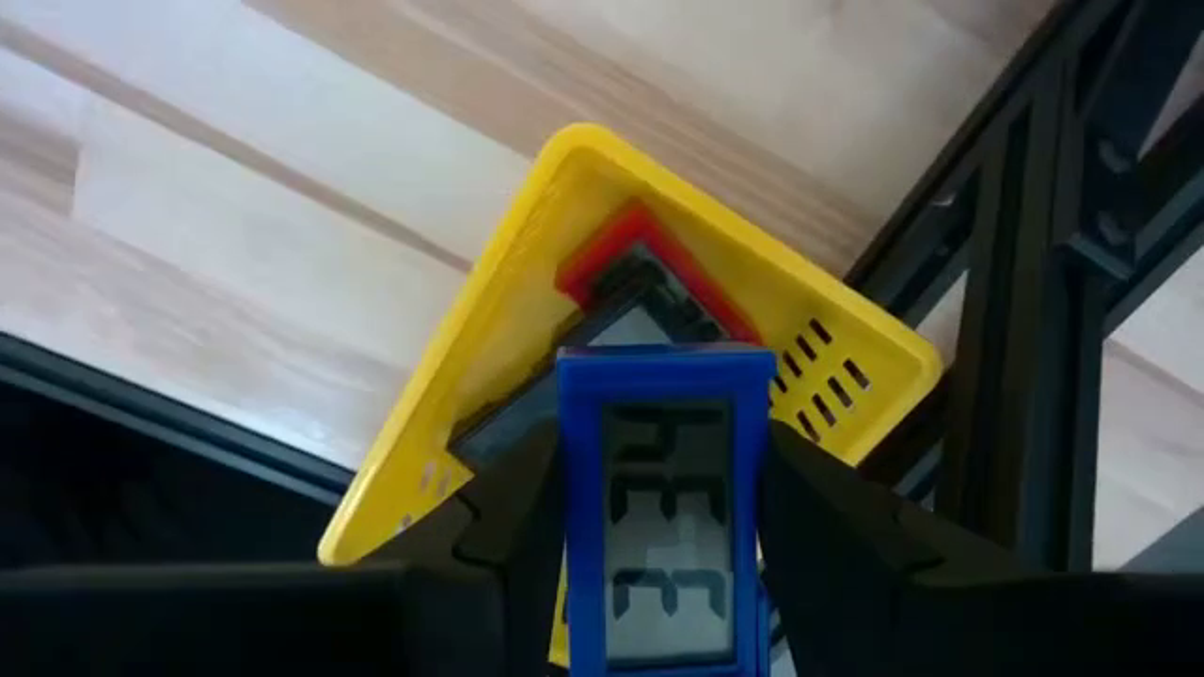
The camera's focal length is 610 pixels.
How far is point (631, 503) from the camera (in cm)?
9.5
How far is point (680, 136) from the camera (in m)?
0.185
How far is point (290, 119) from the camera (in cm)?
18.2
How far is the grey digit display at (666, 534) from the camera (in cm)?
9.7
